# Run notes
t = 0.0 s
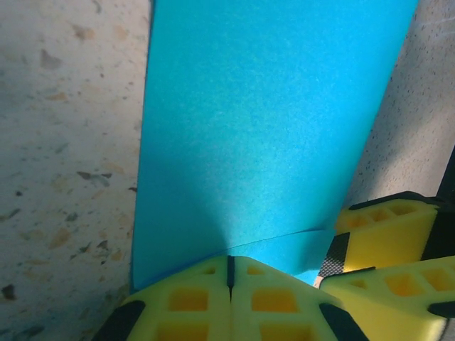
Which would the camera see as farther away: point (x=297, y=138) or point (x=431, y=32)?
point (x=431, y=32)
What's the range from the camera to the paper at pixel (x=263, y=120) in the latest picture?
8.3 cm
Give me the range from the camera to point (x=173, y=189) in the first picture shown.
7.0 cm
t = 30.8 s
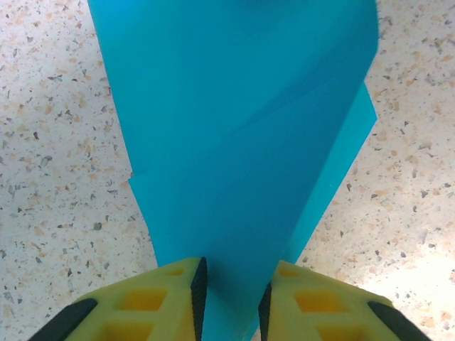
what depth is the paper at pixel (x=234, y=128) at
10.4 cm
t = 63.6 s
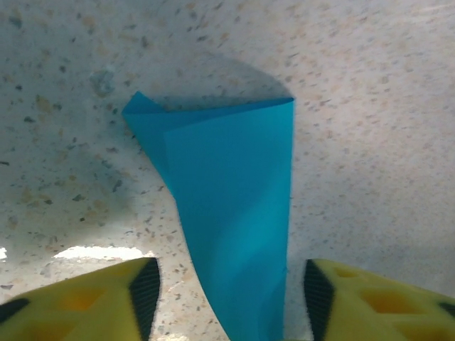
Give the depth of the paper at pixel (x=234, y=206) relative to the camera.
13.1 cm
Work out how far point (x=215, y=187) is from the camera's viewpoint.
12.0 cm
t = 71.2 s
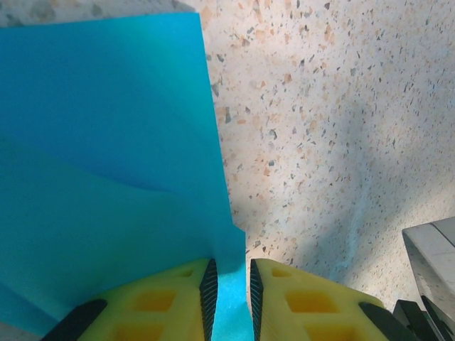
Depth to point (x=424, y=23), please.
15.1 cm
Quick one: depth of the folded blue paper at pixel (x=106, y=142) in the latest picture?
6.0 cm
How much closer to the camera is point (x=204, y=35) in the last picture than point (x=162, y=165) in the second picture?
3.8 cm
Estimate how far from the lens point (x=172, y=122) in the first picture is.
6.4 cm
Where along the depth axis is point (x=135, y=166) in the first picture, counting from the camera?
6.2 cm
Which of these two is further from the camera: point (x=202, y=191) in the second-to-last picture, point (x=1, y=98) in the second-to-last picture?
point (x=202, y=191) in the second-to-last picture
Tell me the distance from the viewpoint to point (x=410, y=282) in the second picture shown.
9.5 cm
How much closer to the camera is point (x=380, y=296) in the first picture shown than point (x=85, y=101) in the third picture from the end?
2.0 cm
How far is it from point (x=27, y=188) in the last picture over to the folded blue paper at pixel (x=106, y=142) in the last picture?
1.7 cm
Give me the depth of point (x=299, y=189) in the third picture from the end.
10.0 cm
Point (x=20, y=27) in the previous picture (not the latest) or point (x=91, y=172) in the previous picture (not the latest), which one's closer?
point (x=20, y=27) in the previous picture (not the latest)
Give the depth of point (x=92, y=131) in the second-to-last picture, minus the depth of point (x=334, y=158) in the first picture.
-2.1 cm
